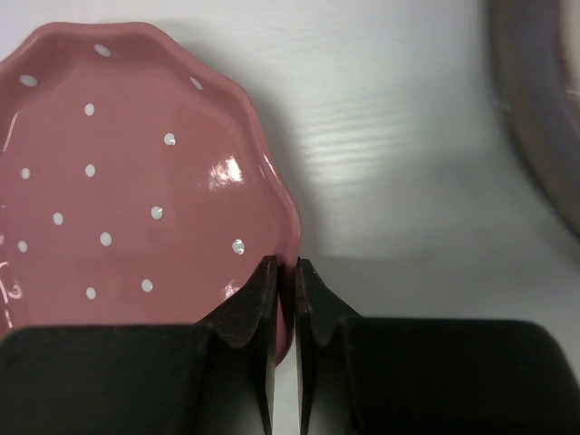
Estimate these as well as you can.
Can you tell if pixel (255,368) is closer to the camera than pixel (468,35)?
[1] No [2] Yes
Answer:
[2]
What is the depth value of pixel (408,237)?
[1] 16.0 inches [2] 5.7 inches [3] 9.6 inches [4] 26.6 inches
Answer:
[2]
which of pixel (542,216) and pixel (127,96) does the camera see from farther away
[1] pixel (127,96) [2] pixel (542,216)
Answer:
[1]
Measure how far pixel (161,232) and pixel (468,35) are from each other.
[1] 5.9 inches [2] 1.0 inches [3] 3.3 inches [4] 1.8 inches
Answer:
[1]
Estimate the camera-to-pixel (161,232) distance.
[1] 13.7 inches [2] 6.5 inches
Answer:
[2]
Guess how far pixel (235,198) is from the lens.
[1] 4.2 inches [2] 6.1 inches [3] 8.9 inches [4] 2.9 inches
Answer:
[2]
